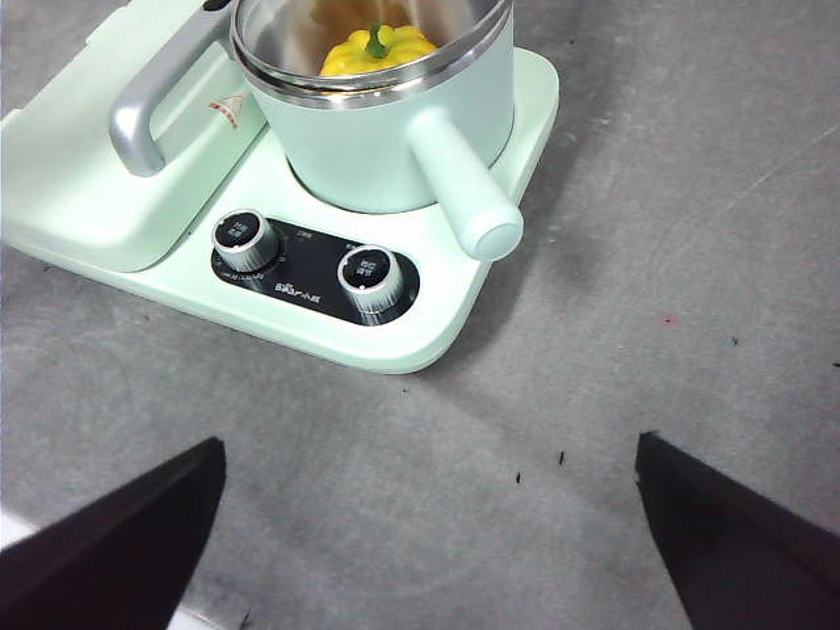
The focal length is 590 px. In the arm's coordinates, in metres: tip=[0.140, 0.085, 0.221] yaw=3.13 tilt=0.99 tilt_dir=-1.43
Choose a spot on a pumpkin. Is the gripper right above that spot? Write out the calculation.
Pumpkin: at (374, 50)
Spot straight below the gripper: (520, 609)
Error right in the picture ≈ -0.053 m
Error up in the picture ≈ 0.287 m
Picture right, in the arm's axes = (cos(yaw), sin(yaw)) = (cos(3.13), sin(3.13)) = (-1.000, 0.012)
Picture up, in the arm's axes = (-sin(yaw), cos(yaw)) = (-0.012, -1.000)
Move = error right × picture right + error up × picture up = -0.053 × (-1.000, 0.012) + 0.287 × (-0.012, -1.000) = (0.050, -0.288) m
Target = tip + move = (0.140, 0.085) + (0.050, -0.288) = (0.190, -0.203) m
Distance to move = √(0.050² + (-0.288)²) = 0.292 m
Lined up (within 0.02 m)? 0.292 ≥ 0.02, so no
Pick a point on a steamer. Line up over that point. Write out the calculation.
Steamer: at (381, 131)
Spot straight below the gripper: (520, 609)
Error right in the picture ≈ -0.043 m
Error up in the picture ≈ 0.204 m
Picture right, in the arm's axes = (cos(yaw), sin(yaw)) = (cos(3.13), sin(3.13)) = (-1.000, 0.012)
Picture up, in the arm's axes = (-sin(yaw), cos(yaw)) = (-0.012, -1.000)
Move = error right × picture right + error up × picture up = -0.043 × (-1.000, 0.012) + 0.204 × (-0.012, -1.000) = (0.041, -0.205) m
Target = tip + move = (0.140, 0.085) + (0.041, -0.205) = (0.181, -0.120) m
Distance to move = √(0.041² + (-0.205)²) = 0.209 m
Lined up already (within 0.02 m)? 0.209 ≥ 0.02, so no
